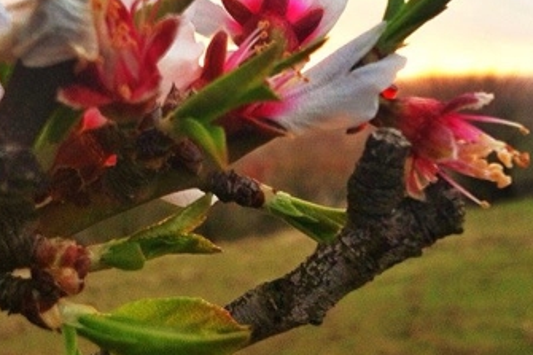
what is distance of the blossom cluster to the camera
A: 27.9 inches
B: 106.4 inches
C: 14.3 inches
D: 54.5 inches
C
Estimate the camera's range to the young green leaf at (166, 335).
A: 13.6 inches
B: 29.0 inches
A
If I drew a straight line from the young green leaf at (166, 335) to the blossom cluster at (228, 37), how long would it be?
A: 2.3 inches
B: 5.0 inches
A
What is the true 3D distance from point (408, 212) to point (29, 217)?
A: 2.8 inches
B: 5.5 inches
A
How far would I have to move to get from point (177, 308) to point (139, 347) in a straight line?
0.4 inches
